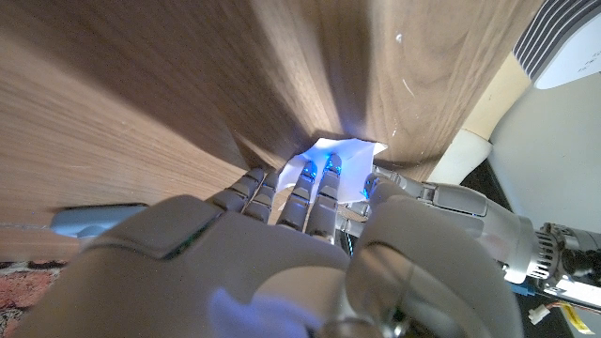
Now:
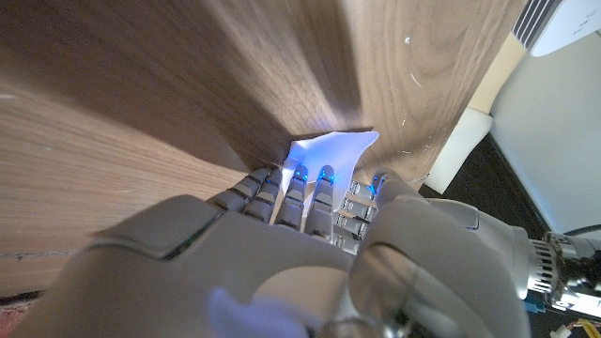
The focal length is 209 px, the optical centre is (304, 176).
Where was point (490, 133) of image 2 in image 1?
[488, 160]
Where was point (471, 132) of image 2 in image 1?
[469, 157]
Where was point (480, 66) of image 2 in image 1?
[479, 81]
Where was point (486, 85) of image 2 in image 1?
[489, 112]
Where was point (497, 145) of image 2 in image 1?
[493, 172]
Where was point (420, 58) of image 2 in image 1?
[413, 62]
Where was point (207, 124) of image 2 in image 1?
[170, 103]
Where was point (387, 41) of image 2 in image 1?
[376, 36]
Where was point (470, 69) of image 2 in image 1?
[467, 84]
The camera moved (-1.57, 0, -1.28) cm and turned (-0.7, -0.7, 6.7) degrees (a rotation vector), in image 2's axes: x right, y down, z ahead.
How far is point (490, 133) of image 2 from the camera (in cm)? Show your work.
Match in image 1: (488, 160)
Lens distortion: small
Corrected for the turn = (488, 160) rotated by (0.7, 0.7, -6.7) degrees = (490, 135)
Shift in y = 135 - 133 = 2 px, too small to triangulate
Depth by eye: about 168.3 cm
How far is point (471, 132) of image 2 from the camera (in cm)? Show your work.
Match in image 1: (469, 157)
Lens distortion: small
Corrected for the turn = (469, 157) rotated by (0.7, 0.7, -6.7) degrees = (470, 135)
Shift in y = 135 - 132 = 3 px, too small to triangulate
Depth by eye: about 157.9 cm
